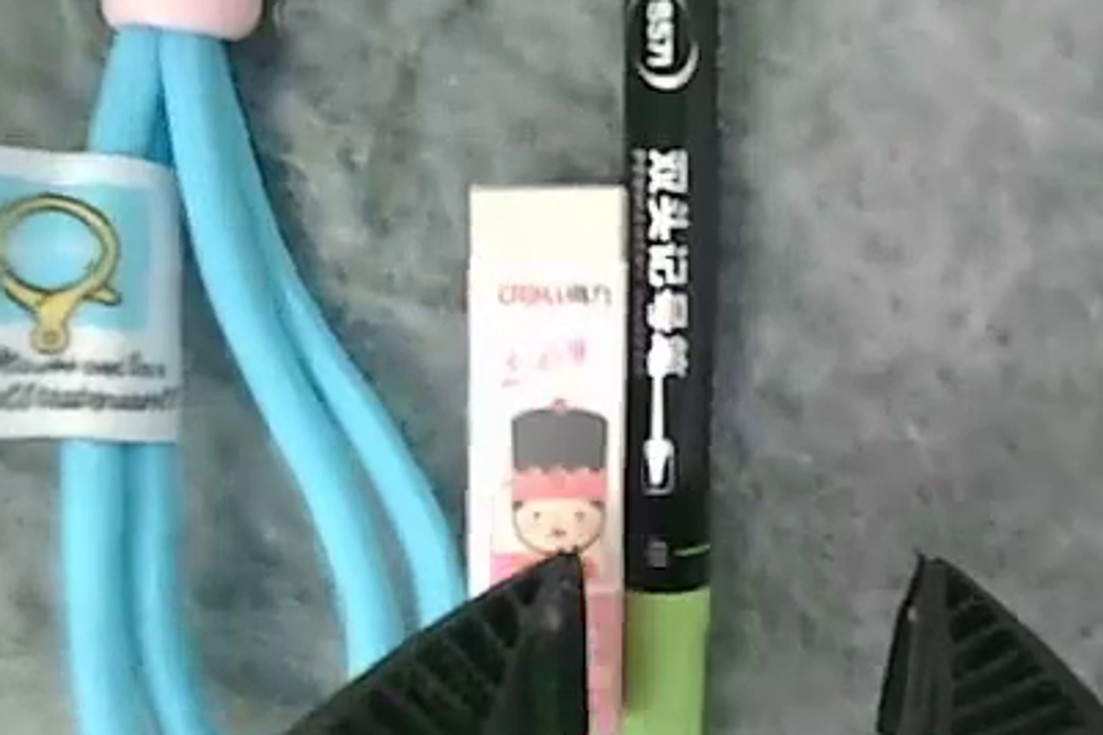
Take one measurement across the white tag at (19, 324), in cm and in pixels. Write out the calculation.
Actual size ~ 2.8 cm
Opposite edges: (19, 150), (19, 436)
Apparent size = 436 - 150 = 286 px
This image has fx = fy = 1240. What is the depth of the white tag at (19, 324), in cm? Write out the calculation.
Depth = focal length * actual size / apparent size = 1240 * 2.8 / 286 = 12.1 cm
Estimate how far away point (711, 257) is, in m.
0.133
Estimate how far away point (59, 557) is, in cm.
13.9
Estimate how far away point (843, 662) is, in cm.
14.5
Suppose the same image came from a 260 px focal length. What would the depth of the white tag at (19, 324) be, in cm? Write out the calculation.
Depth = focal length * actual size / apparent size = 260 * 2.8 / 286 = 2.5 cm
